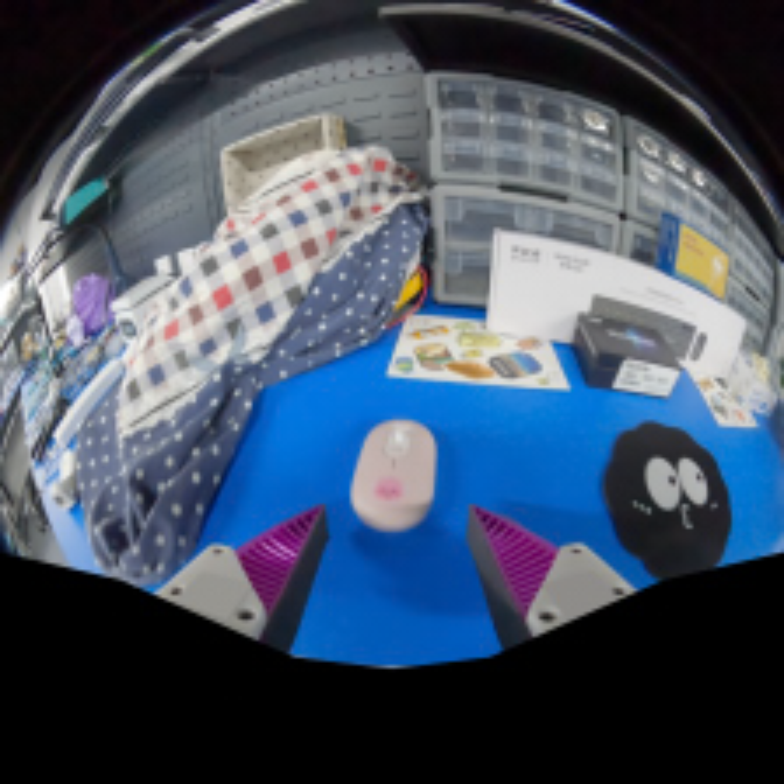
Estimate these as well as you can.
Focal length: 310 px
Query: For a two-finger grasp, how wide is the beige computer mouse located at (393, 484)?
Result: Approx. 5.6 centimetres
